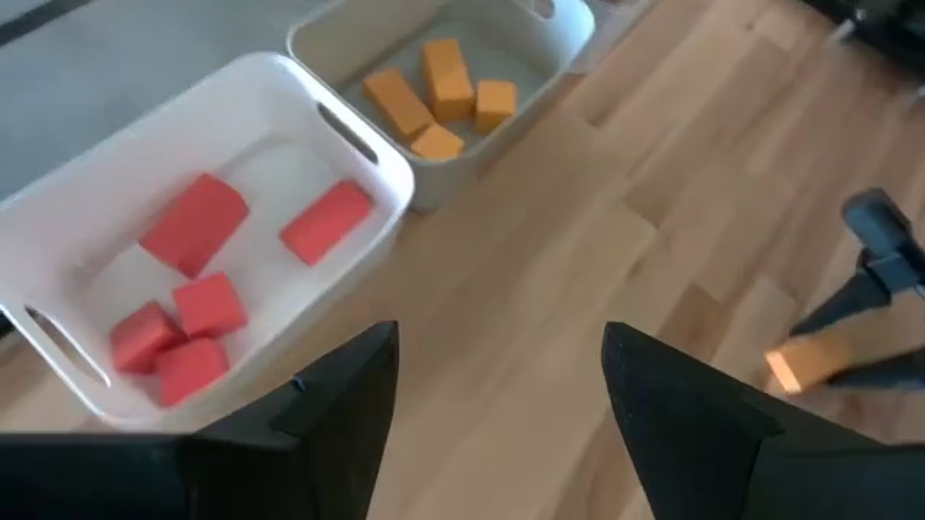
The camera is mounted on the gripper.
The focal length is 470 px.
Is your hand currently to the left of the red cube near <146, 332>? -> No.
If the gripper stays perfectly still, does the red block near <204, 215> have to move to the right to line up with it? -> Yes.
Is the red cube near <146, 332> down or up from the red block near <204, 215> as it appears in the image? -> Down.
